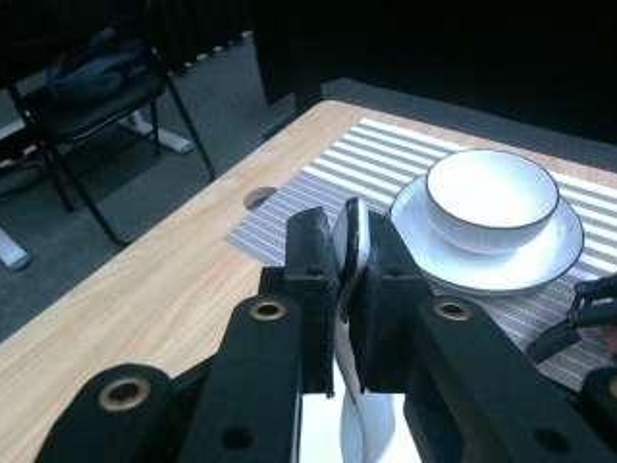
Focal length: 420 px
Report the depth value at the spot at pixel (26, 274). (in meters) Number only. 1.34
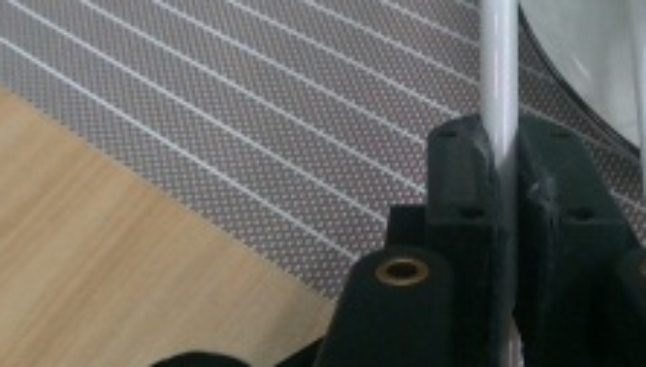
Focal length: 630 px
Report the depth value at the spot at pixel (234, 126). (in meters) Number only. 0.19
